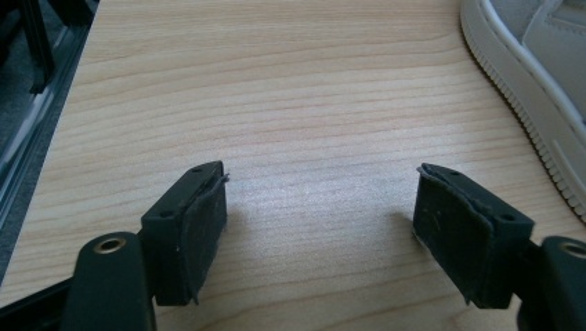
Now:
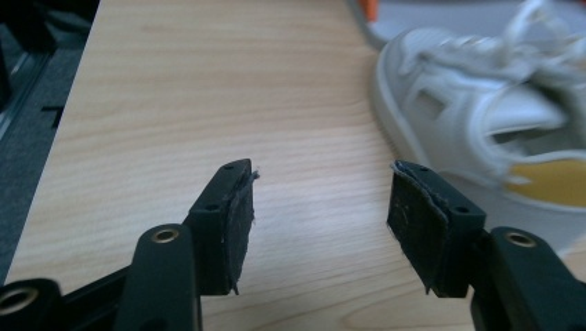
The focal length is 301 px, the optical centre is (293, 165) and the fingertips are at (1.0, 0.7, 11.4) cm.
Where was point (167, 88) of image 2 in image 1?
[203, 24]
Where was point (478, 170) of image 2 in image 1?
out of view
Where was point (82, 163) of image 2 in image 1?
[103, 109]
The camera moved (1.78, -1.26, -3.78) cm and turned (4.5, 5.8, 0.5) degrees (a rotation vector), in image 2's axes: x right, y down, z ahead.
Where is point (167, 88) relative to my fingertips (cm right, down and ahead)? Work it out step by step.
In image 1: (203, 24)
Lens distortion: small
Without the rotation = (203, 24) rotated by (-4.5, -5.8, -0.5) degrees = (171, 48)
Shift in y = 48 - 88 = -40 px
Pixels from centre = 48 - 165 = -117 px
Depth = (focal length * move down - pixels from centre * move ahead) / shift = (301 * (-1.26) - (-117) * (-3.78)) / (-40) = (-379.26 - 442.26) / (-40) = -821.52 / (-40) = 20.5 cm
Right of the camera = (x - centre x) * depth / focal length = (167 - 293) * 20.5 / 301 = -8.6 cm
Down from the camera = (y - centre y) * depth / focal length = (88 - 165) * 20.5 / 301 = -5.2 cm
From the fingertips = (right, down, depth) - fingertips = (-8.6, -5.2, 20.5) - (1.0, 0.7, 11.4) = (-9.6, -5.9, 9.1) cm
Between the fingers? no
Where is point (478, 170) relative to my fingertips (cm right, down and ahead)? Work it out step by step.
In image 1: out of view, so can't triangulate
Depth by eye: about 13.5 cm
Right of the camera = (x - centre x) * depth / focal length = (478 - 293) * 13.5 / 301 = 8.3 cm
Down from the camera = (y - centre y) * depth / focal length = (170 - 165) * 13.5 / 301 = 0.2 cm
From the fingertips = (right, down, depth) - fingertips = (8.3, 0.2, 13.5) - (1.0, 0.7, 11.4) = (7.3, -0.5, 2.1) cm
Between the fingers? no
